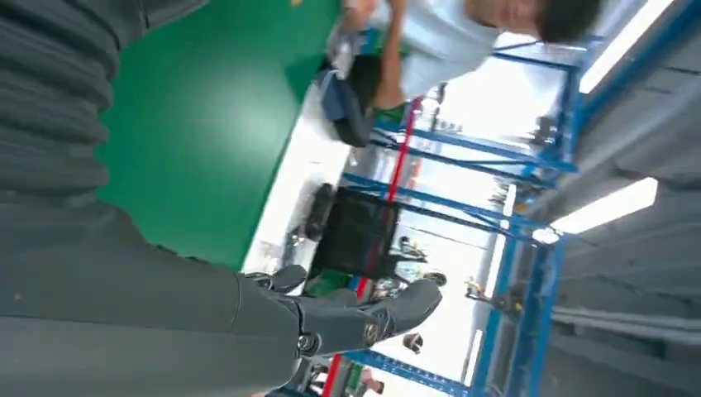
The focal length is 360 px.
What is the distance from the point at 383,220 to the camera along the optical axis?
208.1 centimetres

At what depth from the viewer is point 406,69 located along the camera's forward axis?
112.5cm

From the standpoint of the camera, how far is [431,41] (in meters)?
1.026
